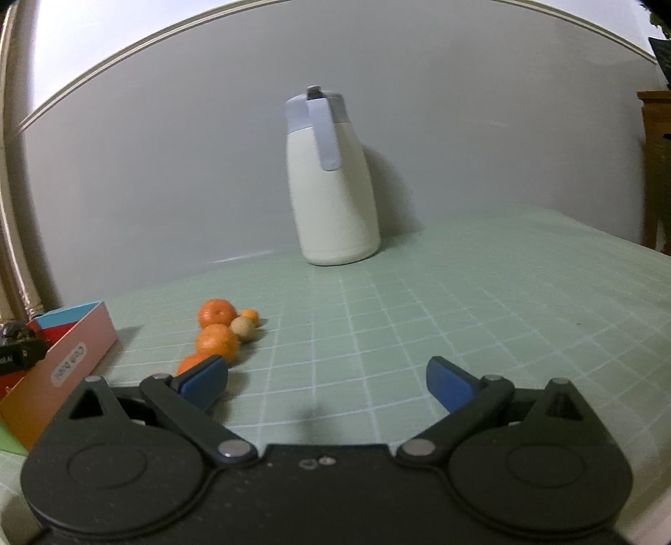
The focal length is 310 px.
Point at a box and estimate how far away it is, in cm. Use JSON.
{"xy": [80, 332], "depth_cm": 28.4}
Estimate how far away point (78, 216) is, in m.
0.579
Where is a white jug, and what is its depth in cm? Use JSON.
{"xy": [329, 178], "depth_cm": 43.4}
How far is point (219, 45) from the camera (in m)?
0.470
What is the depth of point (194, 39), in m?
0.460
